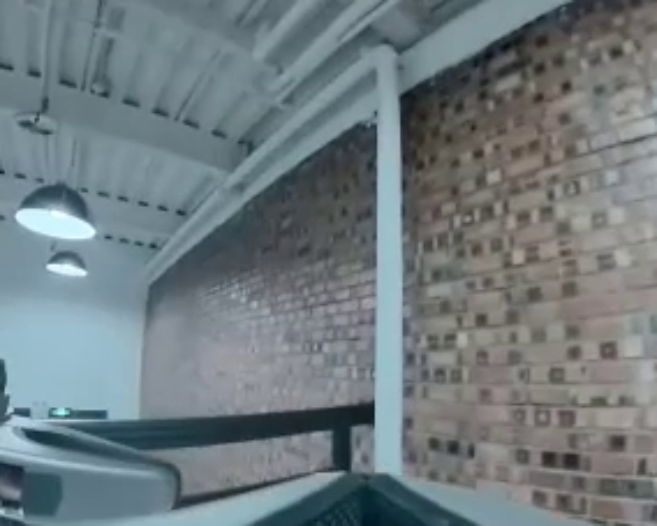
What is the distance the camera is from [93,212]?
341.4cm

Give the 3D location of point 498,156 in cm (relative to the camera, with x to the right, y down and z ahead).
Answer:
(56.3, -37.0, 107.8)

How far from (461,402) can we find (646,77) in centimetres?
115.0

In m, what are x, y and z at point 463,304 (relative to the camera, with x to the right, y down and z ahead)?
(0.438, 0.132, 1.072)

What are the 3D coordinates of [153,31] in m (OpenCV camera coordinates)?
(-1.008, -1.308, 1.744)

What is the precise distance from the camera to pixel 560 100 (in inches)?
36.58

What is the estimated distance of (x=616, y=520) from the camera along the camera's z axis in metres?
0.555

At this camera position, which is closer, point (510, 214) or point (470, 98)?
point (510, 214)

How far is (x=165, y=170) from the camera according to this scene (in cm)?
310.2

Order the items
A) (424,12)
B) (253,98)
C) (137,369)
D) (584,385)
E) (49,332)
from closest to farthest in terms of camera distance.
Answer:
(584,385)
(424,12)
(253,98)
(49,332)
(137,369)

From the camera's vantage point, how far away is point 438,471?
3.276 ft

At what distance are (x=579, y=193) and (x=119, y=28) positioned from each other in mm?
2352

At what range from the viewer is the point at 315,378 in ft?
5.190

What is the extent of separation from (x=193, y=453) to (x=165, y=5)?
304.4 centimetres

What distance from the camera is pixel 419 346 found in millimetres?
1176

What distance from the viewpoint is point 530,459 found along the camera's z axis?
30.75 inches

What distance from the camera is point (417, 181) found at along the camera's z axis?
1.347 meters

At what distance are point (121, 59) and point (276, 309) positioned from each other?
181.1 cm

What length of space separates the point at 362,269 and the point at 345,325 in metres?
0.251

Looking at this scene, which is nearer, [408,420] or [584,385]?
[584,385]

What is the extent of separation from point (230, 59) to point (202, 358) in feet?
7.155

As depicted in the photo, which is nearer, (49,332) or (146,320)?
(49,332)

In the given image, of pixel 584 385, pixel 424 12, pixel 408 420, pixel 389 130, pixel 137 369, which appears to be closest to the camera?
pixel 584 385
